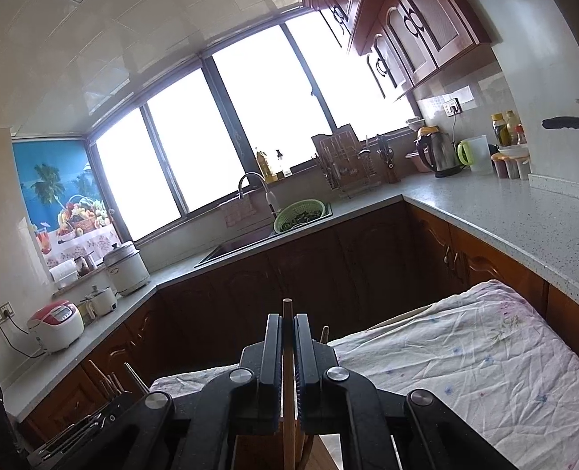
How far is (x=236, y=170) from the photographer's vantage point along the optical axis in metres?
2.007

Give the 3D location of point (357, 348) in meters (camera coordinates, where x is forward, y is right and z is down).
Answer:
(0.427, 0.117, 0.191)

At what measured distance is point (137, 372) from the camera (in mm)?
1056

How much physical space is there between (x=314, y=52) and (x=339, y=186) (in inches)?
43.48

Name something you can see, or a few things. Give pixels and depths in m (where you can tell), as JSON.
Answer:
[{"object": "wooden chopstick", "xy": [287, 308]}, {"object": "floral cloth", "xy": [479, 368], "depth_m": 0.267}, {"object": "grey counter", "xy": [523, 221]}]

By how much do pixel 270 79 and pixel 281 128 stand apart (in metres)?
0.407

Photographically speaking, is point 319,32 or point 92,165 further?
point 92,165

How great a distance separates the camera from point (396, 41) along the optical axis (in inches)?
38.50

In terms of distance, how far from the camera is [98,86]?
1.427 metres

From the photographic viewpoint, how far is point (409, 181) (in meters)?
1.364

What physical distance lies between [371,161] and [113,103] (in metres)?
2.151

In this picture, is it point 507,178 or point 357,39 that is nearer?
point 507,178

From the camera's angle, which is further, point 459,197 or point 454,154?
point 454,154

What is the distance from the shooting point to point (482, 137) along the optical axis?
88.3 cm

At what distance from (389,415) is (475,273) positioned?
768mm

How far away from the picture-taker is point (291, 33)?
1693 mm

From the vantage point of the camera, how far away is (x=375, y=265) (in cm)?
127.0

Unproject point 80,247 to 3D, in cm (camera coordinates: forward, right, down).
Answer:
(165.5, -159.8, 6.8)
